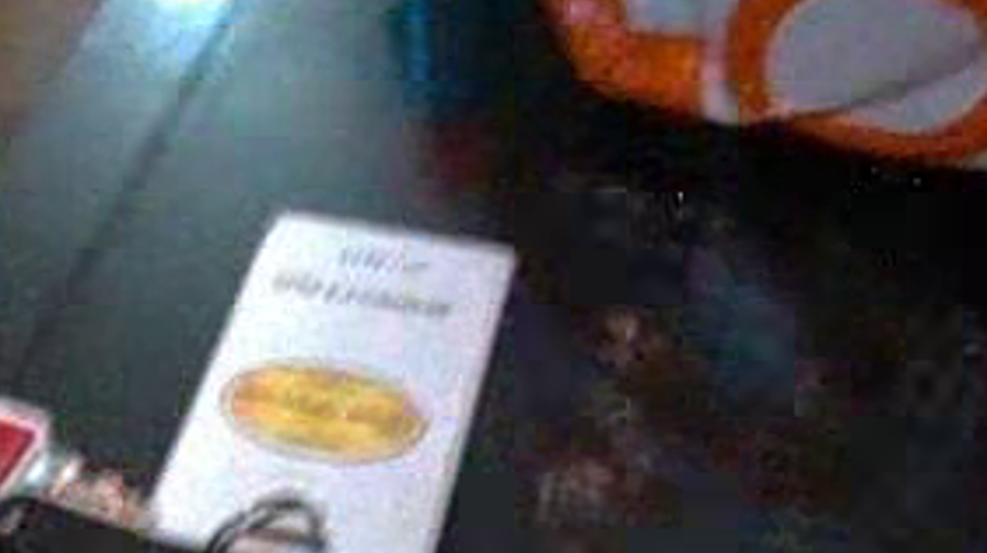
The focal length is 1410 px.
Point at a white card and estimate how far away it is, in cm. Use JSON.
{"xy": [337, 400], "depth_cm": 25.8}
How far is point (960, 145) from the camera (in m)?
0.27
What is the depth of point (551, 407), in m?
0.27
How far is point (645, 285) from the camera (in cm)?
28.0
